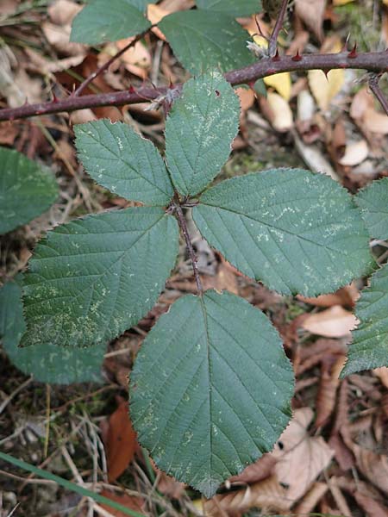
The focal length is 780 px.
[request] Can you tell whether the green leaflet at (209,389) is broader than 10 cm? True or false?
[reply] false
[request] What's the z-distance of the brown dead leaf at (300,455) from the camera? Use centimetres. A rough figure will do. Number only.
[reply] 39
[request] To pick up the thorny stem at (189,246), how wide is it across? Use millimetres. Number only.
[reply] 2
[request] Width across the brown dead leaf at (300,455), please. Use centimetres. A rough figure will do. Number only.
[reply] 3
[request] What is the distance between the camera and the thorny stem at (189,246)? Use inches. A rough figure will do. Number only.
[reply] 11
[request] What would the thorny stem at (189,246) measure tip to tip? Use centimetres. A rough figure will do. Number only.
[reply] 3
